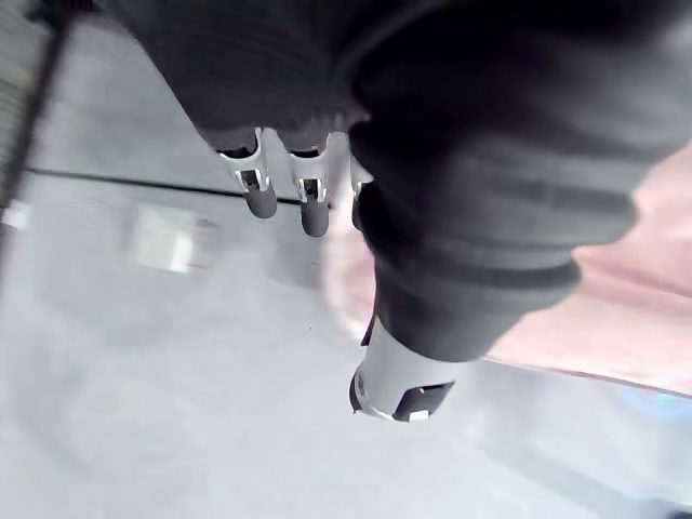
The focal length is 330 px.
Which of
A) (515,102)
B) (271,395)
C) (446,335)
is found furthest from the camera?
(271,395)

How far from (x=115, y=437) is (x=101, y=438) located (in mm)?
41

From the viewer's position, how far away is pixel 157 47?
0.071 meters

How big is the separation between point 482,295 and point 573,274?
0.020 m

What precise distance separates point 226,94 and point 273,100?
0.012m

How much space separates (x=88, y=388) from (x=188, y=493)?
0.281 m

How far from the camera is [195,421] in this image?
0.499 metres

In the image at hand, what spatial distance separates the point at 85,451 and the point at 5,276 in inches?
13.50

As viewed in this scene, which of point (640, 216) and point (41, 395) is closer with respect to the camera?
point (640, 216)

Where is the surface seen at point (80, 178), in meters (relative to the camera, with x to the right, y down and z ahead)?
(-0.476, -0.159, 0.567)

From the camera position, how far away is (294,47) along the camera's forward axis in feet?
0.211

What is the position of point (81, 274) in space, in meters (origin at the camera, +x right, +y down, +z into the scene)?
(-0.488, 0.007, 0.585)

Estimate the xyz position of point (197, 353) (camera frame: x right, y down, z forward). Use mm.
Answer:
(-244, 129, 507)

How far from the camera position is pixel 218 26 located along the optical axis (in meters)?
0.063

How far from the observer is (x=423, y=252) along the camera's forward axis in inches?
2.78

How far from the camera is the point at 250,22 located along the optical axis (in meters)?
0.061

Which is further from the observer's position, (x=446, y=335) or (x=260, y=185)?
(x=260, y=185)

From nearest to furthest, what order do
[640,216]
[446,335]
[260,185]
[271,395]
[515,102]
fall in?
[515,102]
[446,335]
[260,185]
[640,216]
[271,395]

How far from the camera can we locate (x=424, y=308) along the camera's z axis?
0.079 m

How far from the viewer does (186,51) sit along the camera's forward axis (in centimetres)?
7.0

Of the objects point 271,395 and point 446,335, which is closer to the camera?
point 446,335

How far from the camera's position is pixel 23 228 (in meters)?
0.509

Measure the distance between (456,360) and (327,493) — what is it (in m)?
0.404
